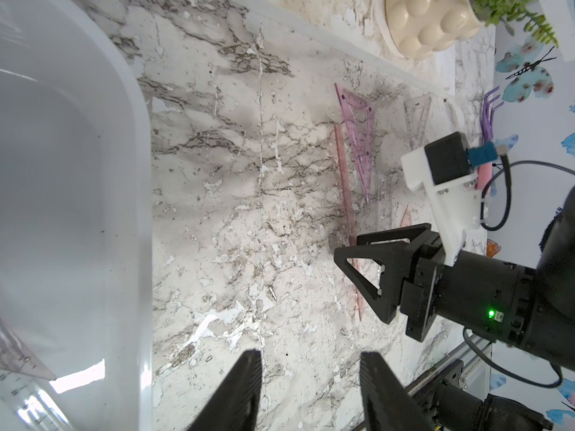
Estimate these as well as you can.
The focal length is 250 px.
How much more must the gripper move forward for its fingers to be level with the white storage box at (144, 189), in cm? The forward distance from the fingertips along the gripper's axis to the white storage box at (144, 189) is 4.3cm.
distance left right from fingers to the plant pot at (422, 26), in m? To be in line with the plant pot at (422, 26), the fingertips should slide 0.125m to the right.
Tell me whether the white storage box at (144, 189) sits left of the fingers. Yes.
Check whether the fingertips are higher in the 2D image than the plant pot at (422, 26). No.
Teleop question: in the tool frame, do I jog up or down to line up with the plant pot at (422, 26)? In the gripper's own frame, pointing straight at the plant pot at (422, 26) requires the gripper to move up.
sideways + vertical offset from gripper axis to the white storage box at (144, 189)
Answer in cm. In the gripper's own frame, pointing the fingers straight at the white storage box at (144, 189) calls for a shift of 7.4cm to the left and 5.1cm up.
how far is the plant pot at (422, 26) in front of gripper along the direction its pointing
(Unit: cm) To be level with the plant pot at (422, 26), the gripper must still advance 27.3cm.
